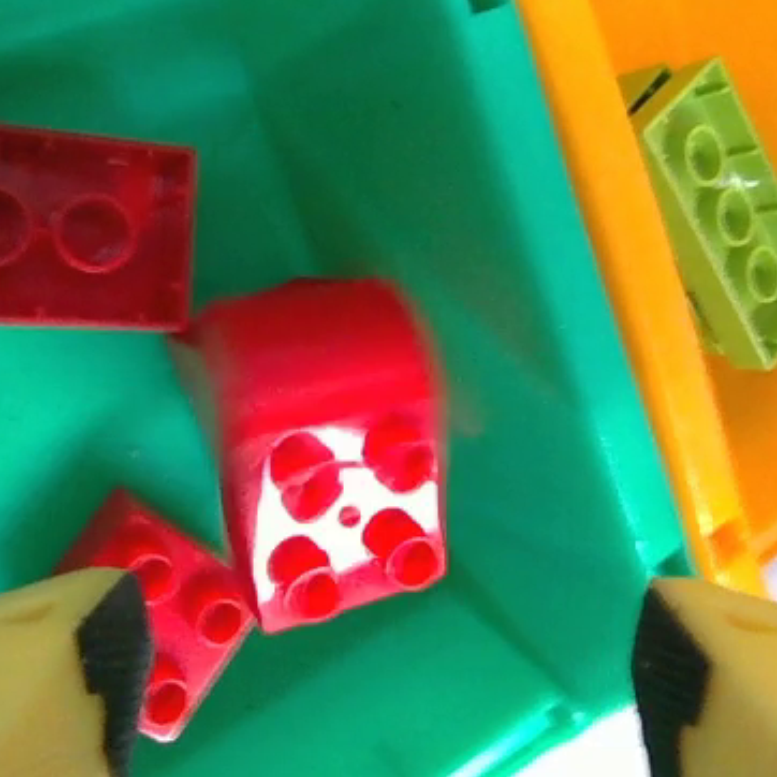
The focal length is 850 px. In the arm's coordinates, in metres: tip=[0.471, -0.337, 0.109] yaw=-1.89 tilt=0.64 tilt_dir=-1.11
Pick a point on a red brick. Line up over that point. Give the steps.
Red brick: at (331, 451)
Where the gripper would land: (255, 520)
Gap right in the image ≈ 0.012 m
Gap up in the image ≈ 0.010 m
Image right, in the arm's axes = (cos(yaw), sin(yaw)) = (cos(-1.89), sin(-1.89)) = (-0.314, -0.949)
Image up, in the arm's axes = (-sin(yaw), cos(yaw)) = (0.949, -0.314)
Move = gap right × image right + gap up × image up = 0.012 × (-0.314, -0.949) + 0.010 × (0.949, -0.314) = (0.006, -0.015) m
Target = tip + move = (0.471, -0.337) + (0.006, -0.015) = (0.477, -0.352) m
Length of the move = √(0.006² + (-0.015)²) = 0.016 m
Lined up already (within 0.02 m)? 0.016 < 0.02, so yes
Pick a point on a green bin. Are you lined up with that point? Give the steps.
Green bin: at (522, 215)
Where the gripper would land: (255, 520)
Gap right in the image ≈ 0.025 m
Gap up in the image ≈ 0.046 m
Image right, in the arm's axes = (cos(yaw), sin(yaw)) = (cos(-1.89), sin(-1.89)) = (-0.314, -0.949)
Image up, in the arm's axes = (-sin(yaw), cos(yaw)) = (0.949, -0.314)
Move = gap right × image right + gap up × image up = 0.025 × (-0.314, -0.949) + 0.046 × (0.949, -0.314) = (0.036, -0.038) m
Target = tip + move = (0.471, -0.337) + (0.036, -0.038) = (0.507, -0.375) m
Length of the move = √(0.036² + (-0.038)²) = 0.052 m
Lined up (within 0.02 m)? 0.052 ≥ 0.02, so no
